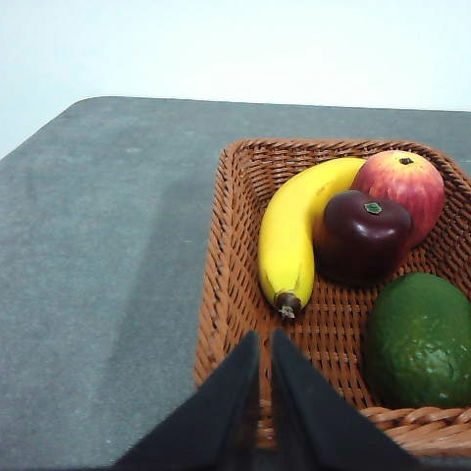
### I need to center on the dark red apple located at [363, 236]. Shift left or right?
Right

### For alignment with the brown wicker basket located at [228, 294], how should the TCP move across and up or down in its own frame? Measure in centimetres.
2.0 cm to the left; 3.7 cm down

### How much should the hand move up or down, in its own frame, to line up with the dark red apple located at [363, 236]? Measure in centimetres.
2.5 cm down

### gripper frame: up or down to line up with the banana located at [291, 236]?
Down

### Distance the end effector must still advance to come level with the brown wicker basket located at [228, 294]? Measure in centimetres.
Around 9.7 cm

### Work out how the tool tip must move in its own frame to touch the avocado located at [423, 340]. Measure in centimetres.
7.3 cm to the right; 4.8 cm down; 7.4 cm forward

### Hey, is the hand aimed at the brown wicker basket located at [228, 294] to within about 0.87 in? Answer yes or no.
No

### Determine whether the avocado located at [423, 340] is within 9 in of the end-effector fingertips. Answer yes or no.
Yes

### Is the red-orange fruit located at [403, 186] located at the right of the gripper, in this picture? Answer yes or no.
Yes

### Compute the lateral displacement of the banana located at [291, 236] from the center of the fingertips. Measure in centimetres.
1.6 cm to the right

